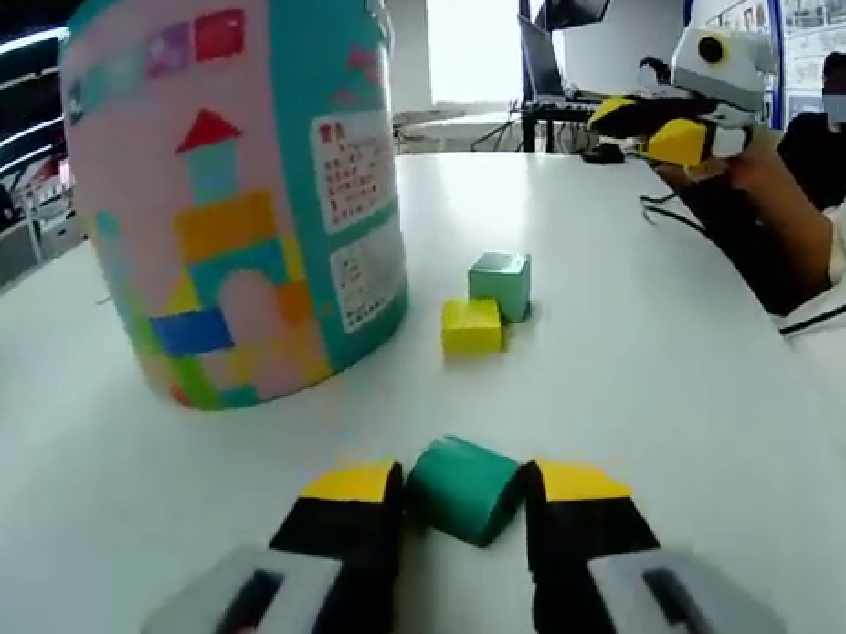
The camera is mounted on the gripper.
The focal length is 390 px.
<question>How wide is the small yellow block at pixel (x=472, y=326) from the gripper's point of view? Tell me briefly.</question>
<answer>Close to 1.1 inches.</answer>
<question>Which is further off, the small yellow block at pixel (x=472, y=326) or the teal-and-pink toy bucket at pixel (x=223, y=70)? Tell me briefly.</question>
<answer>the small yellow block</answer>
